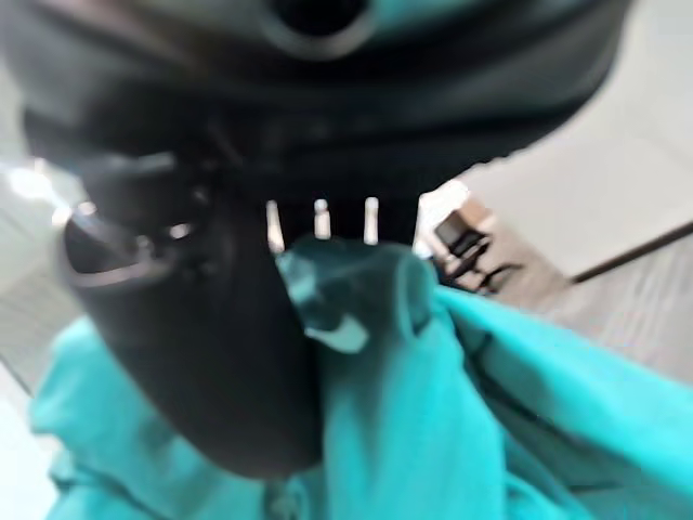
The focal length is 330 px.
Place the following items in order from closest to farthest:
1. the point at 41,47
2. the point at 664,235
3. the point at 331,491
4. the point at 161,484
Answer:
the point at 41,47 < the point at 331,491 < the point at 161,484 < the point at 664,235

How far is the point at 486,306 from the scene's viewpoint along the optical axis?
3.91 inches

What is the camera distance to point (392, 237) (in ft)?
0.344

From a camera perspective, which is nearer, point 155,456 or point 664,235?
point 155,456

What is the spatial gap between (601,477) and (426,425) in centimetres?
4.8

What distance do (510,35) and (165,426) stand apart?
0.116 metres

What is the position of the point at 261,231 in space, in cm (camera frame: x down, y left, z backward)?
(-0.7, 1.6, -6.1)

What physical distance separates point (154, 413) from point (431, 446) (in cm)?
7.7

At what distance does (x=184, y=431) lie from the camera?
70 millimetres

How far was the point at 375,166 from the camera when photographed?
0.193 feet

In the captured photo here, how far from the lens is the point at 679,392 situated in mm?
90

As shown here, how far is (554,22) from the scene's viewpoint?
0.044 metres

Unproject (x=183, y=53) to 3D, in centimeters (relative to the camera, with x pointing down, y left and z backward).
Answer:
(-2.9, 2.1, -4.3)

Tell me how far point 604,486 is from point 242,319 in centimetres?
9.5

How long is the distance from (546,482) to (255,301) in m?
0.082

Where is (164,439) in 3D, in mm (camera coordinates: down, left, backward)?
(48, 51, -93)

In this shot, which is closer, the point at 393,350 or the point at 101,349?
the point at 393,350

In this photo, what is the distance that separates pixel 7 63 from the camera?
1.82 inches

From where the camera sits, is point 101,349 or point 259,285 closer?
point 259,285

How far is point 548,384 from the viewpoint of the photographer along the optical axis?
0.087 meters

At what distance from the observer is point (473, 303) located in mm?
98

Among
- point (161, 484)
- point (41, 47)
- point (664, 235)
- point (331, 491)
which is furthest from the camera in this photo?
point (664, 235)

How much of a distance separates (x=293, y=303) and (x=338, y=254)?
24 millimetres
